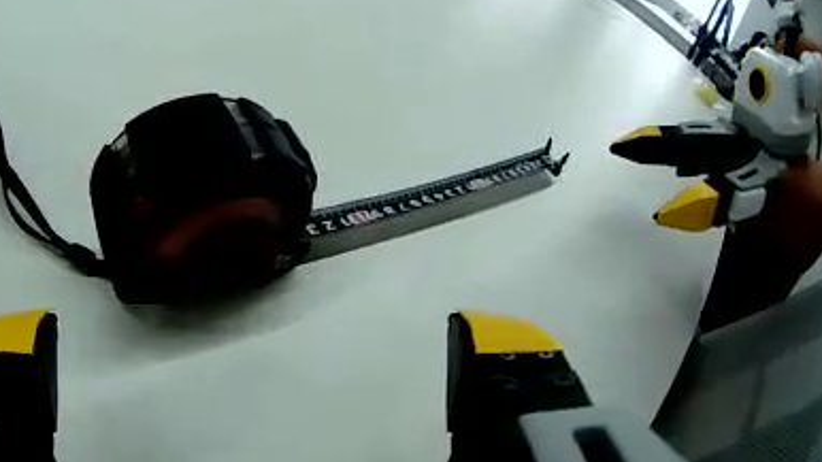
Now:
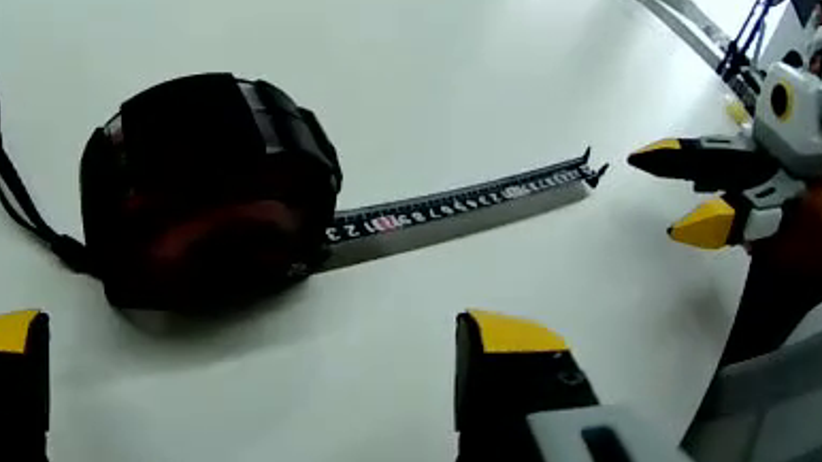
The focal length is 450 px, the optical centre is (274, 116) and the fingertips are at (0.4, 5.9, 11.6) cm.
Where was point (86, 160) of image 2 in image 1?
[95, 174]
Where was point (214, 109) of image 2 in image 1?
[205, 125]
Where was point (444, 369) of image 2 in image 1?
[434, 368]
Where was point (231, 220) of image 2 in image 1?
[225, 218]
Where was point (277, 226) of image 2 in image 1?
[265, 221]
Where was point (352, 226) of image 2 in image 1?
[329, 221]
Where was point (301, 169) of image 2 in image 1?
[280, 171]
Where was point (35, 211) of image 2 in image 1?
[46, 223]
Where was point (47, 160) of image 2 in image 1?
[57, 177]
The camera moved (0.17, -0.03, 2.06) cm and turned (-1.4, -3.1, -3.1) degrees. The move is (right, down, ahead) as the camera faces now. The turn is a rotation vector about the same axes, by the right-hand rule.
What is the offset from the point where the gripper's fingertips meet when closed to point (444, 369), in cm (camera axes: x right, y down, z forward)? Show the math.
Match in image 1: (434, 368)
Lens distortion: too large to triangulate
Depth ≈ 15.8 cm
Right of the camera ≈ 7.2 cm
Down from the camera ≈ 10.7 cm
From the fingertips = (right, down, depth) − fingertips = (7.2, 10.7, 15.8) − (0.4, 5.9, 11.6) = (6.8, 4.8, 4.2) cm
If I closed now, would that point be between the fingertips? no
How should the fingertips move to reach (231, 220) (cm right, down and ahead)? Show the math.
Match in image 1: (225, 218)
Lens distortion: too large to triangulate
Depth ≈ 12.4 cm
Right of the camera = (x − centre x) × depth ÷ focal length = (231 − 274) × 12.4 ÷ 450 = -1.2 cm
Down from the camera = (y − centre y) × depth ÷ focal length = (220 − 116) × 12.4 ÷ 450 = 2.9 cm
From the fingertips = (right, down, depth) − fingertips = (-1.2, 2.9, 12.4) − (0.4, 5.9, 11.6) = (-1.6, -3.0, 0.8) cm
If I closed now, would that point be between the fingertips? no
